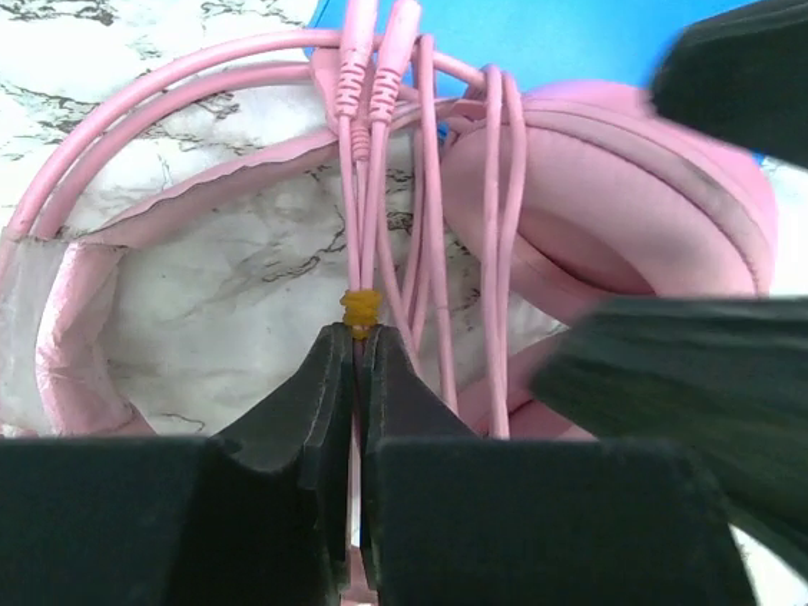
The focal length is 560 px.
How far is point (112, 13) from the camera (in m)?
0.162
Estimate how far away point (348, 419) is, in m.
0.118
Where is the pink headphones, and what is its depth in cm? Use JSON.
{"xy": [580, 198], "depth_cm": 15.2}
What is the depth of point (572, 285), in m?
0.205
